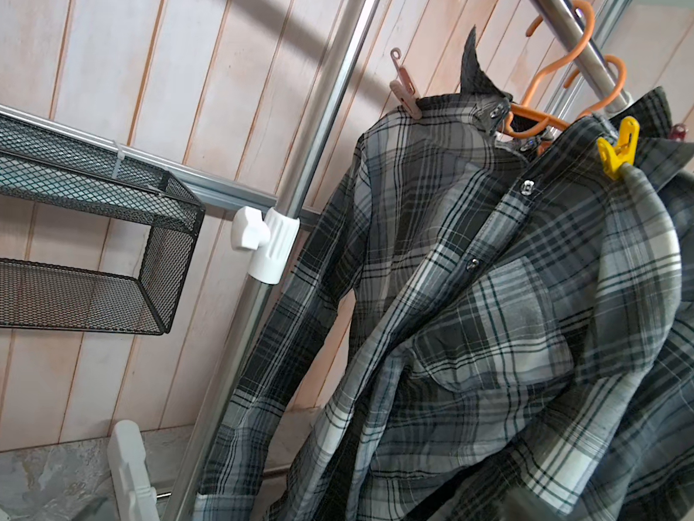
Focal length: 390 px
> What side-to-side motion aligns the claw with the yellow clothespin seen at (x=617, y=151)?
right 242mm
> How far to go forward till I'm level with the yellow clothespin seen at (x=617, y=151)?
259mm
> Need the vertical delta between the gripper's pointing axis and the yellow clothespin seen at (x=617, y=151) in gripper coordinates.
up 36mm
